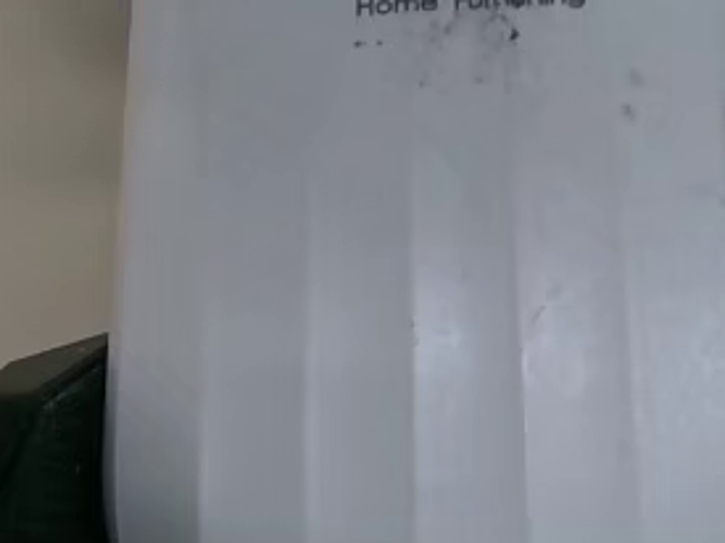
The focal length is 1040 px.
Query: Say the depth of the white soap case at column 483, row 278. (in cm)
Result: 7.4 centimeters
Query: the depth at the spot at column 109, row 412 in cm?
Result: 8.1 centimeters
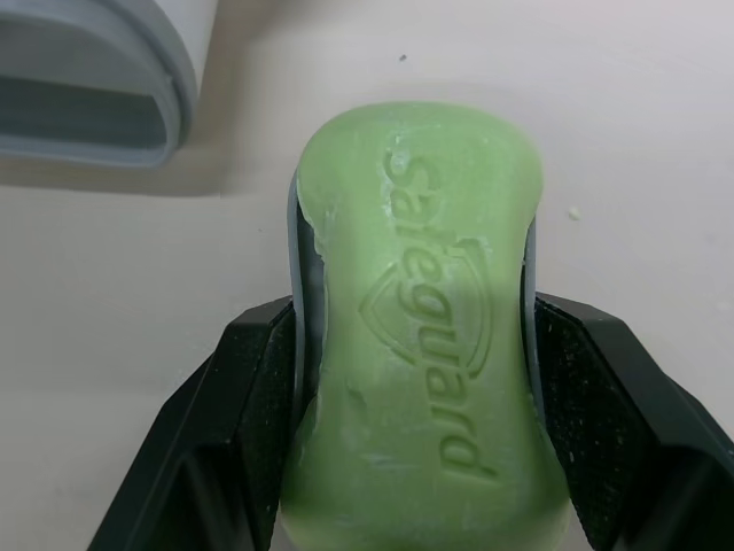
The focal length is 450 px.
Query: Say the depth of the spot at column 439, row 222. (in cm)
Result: 7.9 centimeters
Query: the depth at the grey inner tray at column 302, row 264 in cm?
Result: 9.2 centimeters
